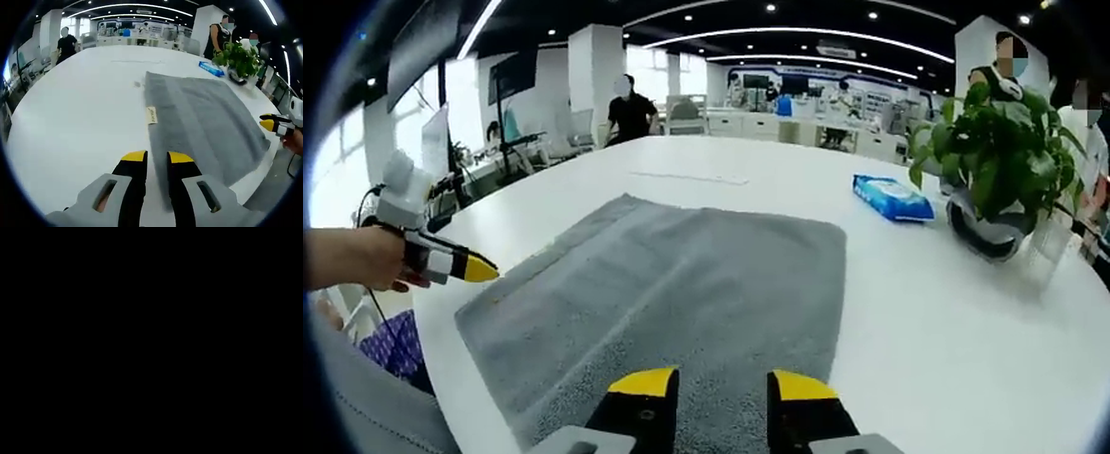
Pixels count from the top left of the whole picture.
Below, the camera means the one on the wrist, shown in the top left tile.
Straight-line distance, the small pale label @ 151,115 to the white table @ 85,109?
14 cm
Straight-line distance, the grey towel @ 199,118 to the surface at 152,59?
41 cm
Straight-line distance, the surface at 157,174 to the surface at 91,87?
25 cm
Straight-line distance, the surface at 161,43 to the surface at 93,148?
273 cm
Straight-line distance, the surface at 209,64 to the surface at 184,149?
65 cm
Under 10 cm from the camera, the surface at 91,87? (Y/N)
N
